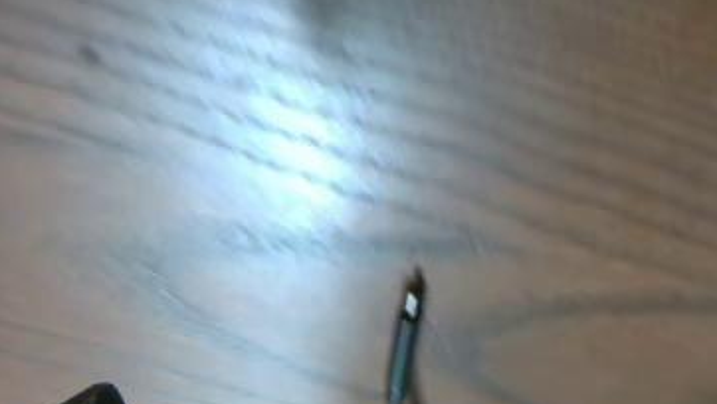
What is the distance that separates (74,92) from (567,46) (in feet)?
0.374

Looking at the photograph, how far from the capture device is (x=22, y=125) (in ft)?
0.532

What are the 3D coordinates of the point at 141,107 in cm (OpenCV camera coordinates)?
(-5.0, -2.2, 15.7)

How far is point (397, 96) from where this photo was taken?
0.493 feet

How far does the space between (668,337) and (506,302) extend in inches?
2.15

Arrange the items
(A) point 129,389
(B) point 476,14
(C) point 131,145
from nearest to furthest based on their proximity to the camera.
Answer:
(B) point 476,14, (C) point 131,145, (A) point 129,389

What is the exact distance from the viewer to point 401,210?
17.0 centimetres

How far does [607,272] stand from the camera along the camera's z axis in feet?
0.581

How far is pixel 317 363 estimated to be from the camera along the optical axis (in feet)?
0.677

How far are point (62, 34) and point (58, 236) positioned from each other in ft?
0.195

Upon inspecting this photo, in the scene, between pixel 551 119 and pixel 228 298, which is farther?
pixel 228 298

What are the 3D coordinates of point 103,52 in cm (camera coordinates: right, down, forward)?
(-5.6, -3.4, 14.9)

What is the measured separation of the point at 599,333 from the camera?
7.54 inches

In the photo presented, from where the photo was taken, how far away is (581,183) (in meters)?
0.161

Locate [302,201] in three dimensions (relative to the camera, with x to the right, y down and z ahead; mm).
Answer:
(-14, 0, 170)

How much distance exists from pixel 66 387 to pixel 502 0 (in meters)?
0.182

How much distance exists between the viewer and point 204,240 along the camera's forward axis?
0.180 m

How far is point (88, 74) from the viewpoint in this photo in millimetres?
153

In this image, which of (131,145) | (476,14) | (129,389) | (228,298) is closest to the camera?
(476,14)

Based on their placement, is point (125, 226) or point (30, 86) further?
point (125, 226)

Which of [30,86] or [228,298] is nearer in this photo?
[30,86]

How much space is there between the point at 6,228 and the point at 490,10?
0.454 ft

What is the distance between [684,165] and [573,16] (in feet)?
0.169
